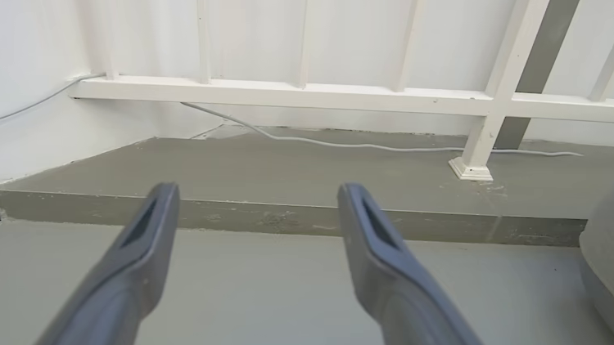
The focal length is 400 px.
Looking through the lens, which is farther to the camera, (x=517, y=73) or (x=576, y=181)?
(x=576, y=181)

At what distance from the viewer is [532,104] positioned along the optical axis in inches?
33.52

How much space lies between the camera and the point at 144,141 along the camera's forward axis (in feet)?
3.047

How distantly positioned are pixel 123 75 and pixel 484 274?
0.812 m

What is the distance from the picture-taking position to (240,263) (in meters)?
0.735

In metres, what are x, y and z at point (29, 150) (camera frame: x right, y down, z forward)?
(-0.563, -0.045, 0.731)

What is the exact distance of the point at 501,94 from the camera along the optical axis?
83.4 centimetres

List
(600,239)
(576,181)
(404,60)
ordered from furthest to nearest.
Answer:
1. (576,181)
2. (404,60)
3. (600,239)

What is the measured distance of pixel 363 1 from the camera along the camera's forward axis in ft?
3.103

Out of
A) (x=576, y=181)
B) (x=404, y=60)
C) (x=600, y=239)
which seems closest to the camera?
(x=600, y=239)

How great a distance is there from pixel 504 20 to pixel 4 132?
111.8 centimetres

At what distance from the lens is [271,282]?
71.0 centimetres

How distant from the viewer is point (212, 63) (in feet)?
3.259

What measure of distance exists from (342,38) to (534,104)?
433mm

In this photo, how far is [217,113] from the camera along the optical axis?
917 mm

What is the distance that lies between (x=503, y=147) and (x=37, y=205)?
111.5 centimetres

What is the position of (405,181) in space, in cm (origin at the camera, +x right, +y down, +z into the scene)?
(20.8, 1.7, 89.7)

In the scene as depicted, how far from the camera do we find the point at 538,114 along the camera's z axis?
0.863 meters

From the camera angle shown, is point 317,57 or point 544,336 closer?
point 544,336

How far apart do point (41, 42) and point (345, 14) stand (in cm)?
66.1

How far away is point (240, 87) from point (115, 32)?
0.277m

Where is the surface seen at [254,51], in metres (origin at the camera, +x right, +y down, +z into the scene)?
(-0.133, -0.306, 0.992)

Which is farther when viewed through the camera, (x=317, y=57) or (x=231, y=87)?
(x=317, y=57)
